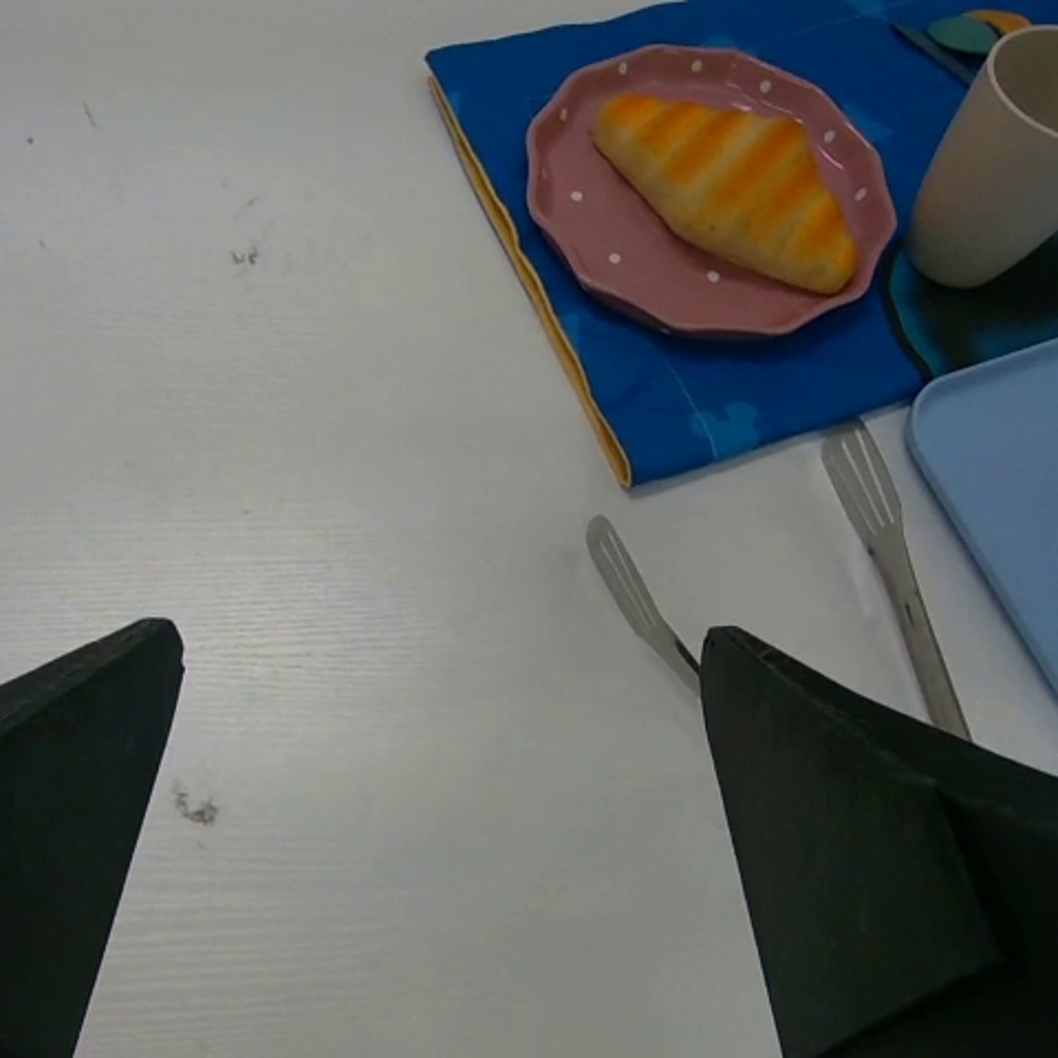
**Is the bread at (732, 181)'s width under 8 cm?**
yes

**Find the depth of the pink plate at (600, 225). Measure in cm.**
44.6

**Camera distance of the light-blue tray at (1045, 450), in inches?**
16.5

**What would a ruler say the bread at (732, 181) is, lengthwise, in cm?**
13.6

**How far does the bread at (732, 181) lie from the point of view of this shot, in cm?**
40.9

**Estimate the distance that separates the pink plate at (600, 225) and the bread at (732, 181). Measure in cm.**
6.9

